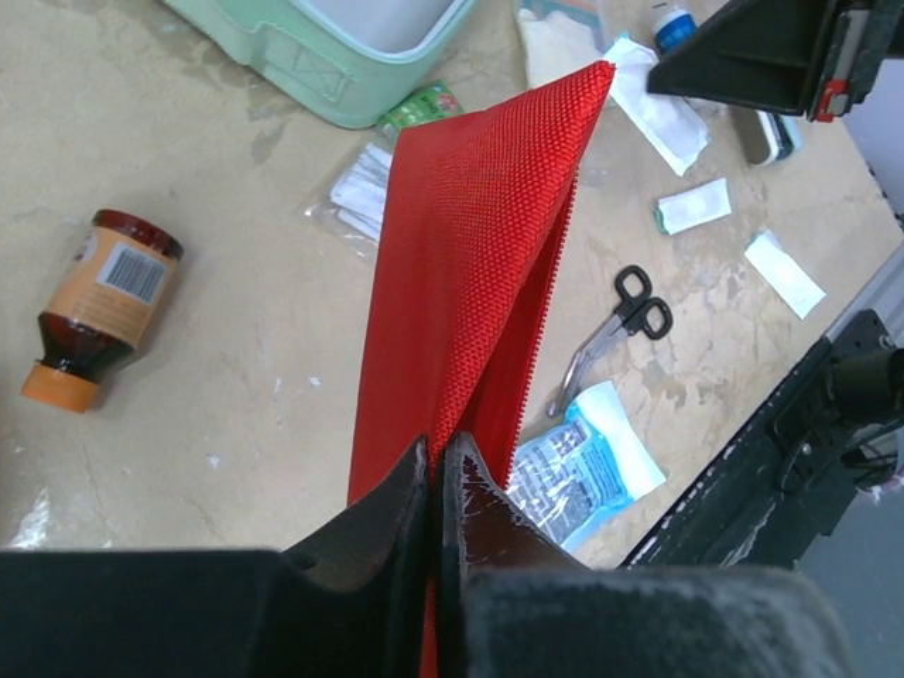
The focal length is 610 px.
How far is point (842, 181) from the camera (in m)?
0.632
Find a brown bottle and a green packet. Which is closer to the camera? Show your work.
Brown bottle: at (96, 317), depth ≈ 28.5 cm
Green packet: at (430, 102), depth ≈ 41.2 cm
Comparison: 28.5 < 41.2
Closer to the camera: brown bottle
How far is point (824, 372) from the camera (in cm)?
54.5
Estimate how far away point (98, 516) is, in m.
0.308
